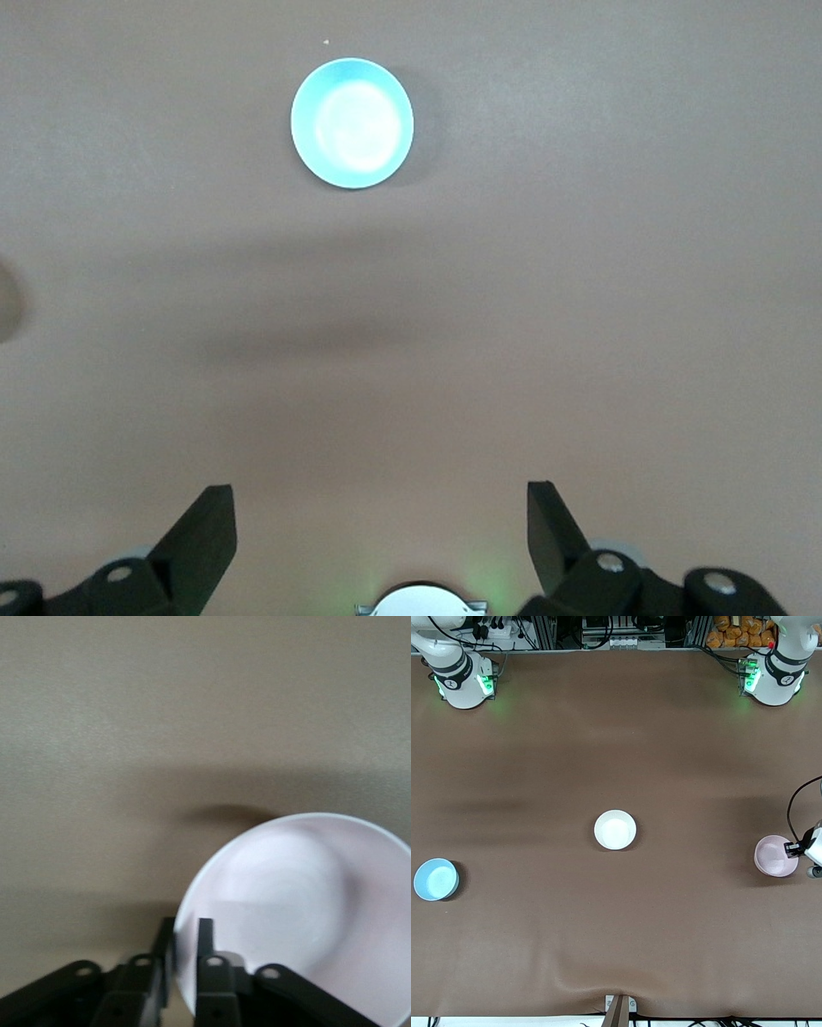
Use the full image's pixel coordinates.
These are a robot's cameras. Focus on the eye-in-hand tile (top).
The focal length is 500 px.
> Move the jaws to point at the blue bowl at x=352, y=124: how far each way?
I'd say 5.0 cm to the left and 21.2 cm up.
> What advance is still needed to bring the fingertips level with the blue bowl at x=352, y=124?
Something like 38.2 cm.
